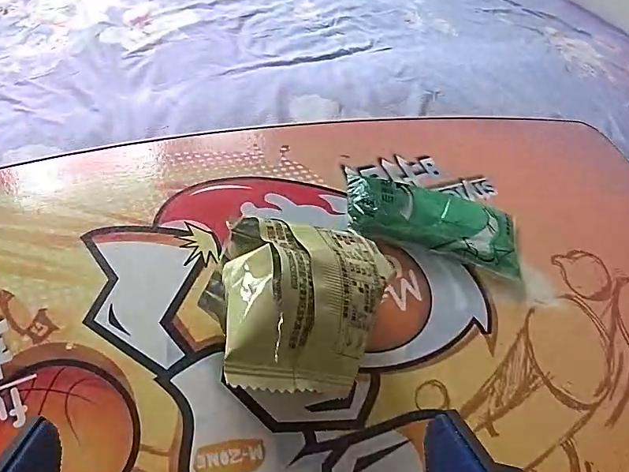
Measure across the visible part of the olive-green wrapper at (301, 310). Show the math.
True size ≈ 4.7 cm
Endpoints: (225, 299), (374, 321)
Size in pixels = sqrt((374 - 225)^2 + (321 - 299)^2) = 151 px
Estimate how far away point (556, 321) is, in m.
0.20
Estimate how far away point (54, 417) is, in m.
0.16
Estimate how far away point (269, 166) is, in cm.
23.8
